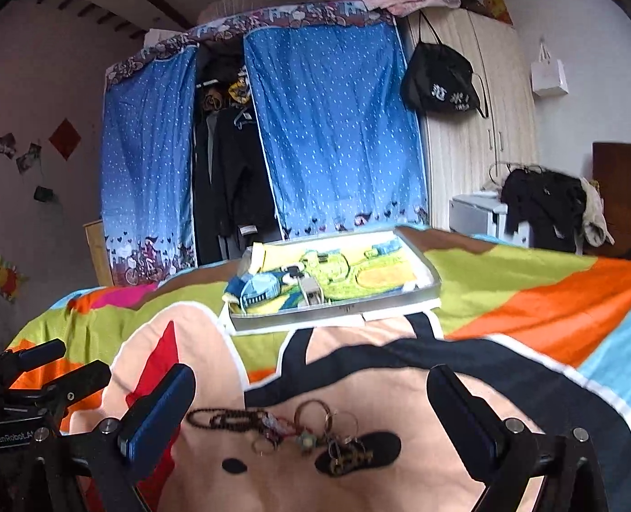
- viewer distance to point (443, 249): 56.3 cm
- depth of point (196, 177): 115.4 cm
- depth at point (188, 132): 107.7 cm
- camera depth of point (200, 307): 47.7 cm
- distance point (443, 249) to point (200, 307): 51.0 cm
